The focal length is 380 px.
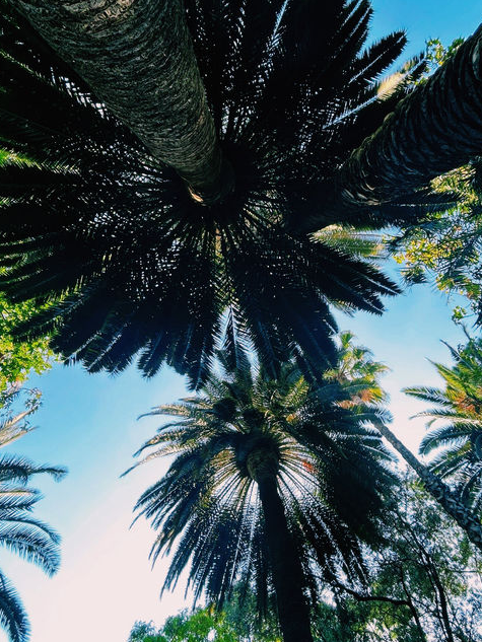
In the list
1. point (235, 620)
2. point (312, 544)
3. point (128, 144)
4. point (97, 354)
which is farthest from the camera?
point (235, 620)

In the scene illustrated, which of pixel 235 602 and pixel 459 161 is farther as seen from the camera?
pixel 235 602

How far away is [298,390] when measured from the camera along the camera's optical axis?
34.0 ft

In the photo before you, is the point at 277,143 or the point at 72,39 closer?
the point at 72,39

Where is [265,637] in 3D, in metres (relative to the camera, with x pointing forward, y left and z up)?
(11.90, -0.74, -9.21)

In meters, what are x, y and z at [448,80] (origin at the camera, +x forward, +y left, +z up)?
(2.00, -1.16, 1.36)

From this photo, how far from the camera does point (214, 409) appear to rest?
33.7 ft

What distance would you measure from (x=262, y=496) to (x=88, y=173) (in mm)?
8200

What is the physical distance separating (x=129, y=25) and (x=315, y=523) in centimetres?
1096

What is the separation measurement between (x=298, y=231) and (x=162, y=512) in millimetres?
9508

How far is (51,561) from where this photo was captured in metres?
9.62

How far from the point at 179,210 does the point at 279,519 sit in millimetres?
7392

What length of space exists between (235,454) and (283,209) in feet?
23.3

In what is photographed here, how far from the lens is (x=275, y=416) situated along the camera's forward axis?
1040 centimetres

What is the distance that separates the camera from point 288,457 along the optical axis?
10.7m

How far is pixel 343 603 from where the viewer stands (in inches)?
330

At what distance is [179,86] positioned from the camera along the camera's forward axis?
2.14 metres

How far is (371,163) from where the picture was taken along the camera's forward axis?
2.97 m

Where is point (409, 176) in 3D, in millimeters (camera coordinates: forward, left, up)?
(2806, -1300, 1118)

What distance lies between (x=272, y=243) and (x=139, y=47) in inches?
160

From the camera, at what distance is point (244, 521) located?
10.8 meters

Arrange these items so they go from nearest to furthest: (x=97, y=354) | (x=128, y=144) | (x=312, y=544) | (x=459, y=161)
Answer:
(x=459, y=161) → (x=128, y=144) → (x=97, y=354) → (x=312, y=544)

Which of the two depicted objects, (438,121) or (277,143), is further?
(277,143)
